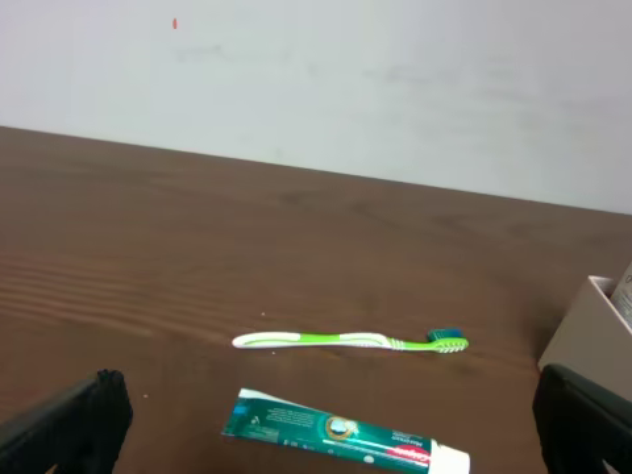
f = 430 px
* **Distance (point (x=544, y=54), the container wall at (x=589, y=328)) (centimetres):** 38
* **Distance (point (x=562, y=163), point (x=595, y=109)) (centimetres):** 8
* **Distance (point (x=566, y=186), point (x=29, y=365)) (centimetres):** 66
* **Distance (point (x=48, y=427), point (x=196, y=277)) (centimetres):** 32
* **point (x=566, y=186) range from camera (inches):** 24
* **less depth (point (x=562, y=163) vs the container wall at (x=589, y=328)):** container wall at (x=589, y=328)
